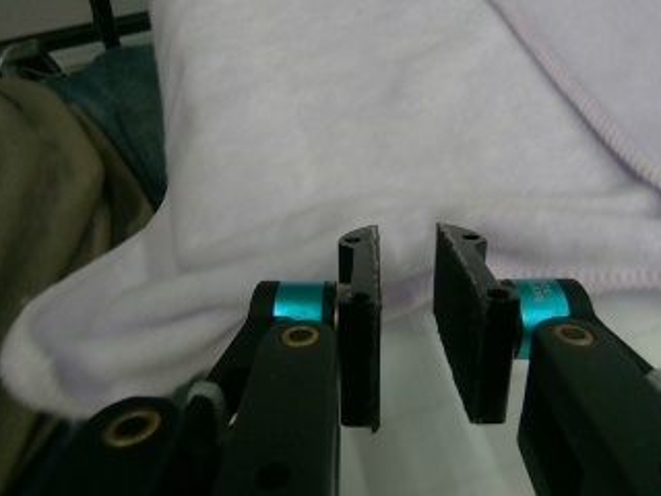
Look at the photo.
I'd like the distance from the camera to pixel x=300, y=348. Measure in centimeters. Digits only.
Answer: 6.6
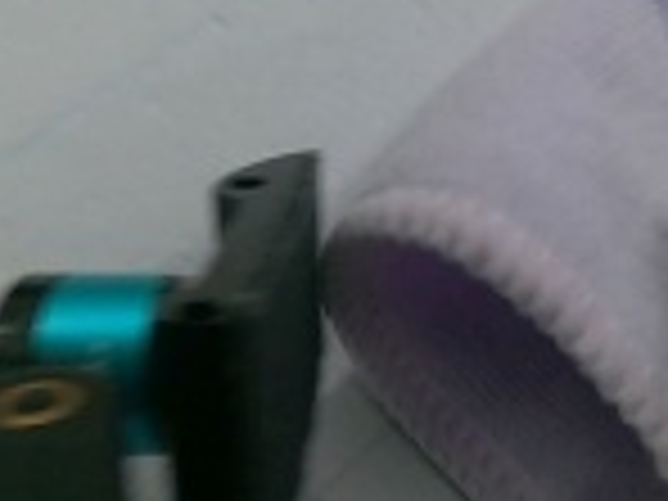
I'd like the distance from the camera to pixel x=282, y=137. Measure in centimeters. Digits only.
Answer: 12.5
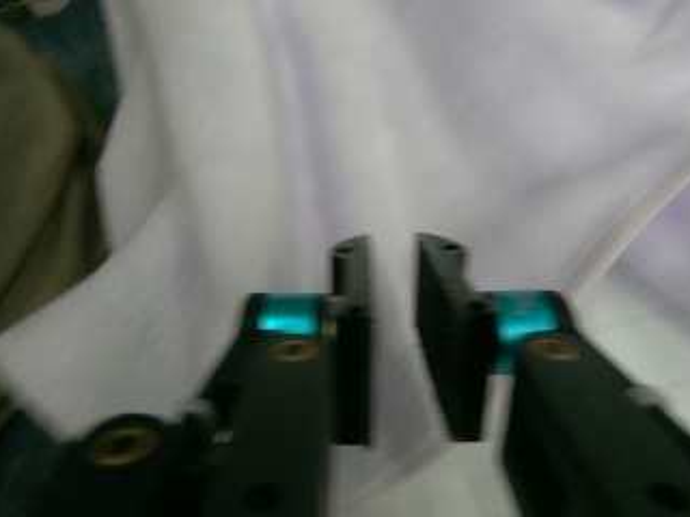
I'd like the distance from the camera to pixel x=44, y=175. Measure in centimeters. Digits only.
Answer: 23.2
